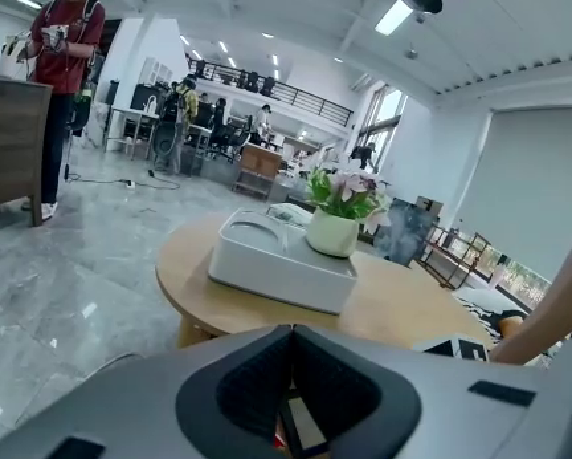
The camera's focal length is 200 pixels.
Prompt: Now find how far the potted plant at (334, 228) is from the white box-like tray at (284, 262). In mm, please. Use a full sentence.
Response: In the real scene, the white box-like tray at (284, 262) and the potted plant at (334, 228) are separated by 129 mm, point to point.

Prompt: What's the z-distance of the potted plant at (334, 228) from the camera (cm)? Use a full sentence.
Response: In this image, the depth of the potted plant at (334, 228) is roughly 38 cm.

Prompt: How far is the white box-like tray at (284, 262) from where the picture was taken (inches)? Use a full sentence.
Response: From the lens, the white box-like tray at (284, 262) is about 12 in away.

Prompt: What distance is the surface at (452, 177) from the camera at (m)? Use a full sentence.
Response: The z-distance from the camera to the surface at (452, 177) is 2.26 m.

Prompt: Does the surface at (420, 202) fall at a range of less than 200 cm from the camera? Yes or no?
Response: No.

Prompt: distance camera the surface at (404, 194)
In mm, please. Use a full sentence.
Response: The camera is separated from the surface at (404, 194) by 3239 mm.

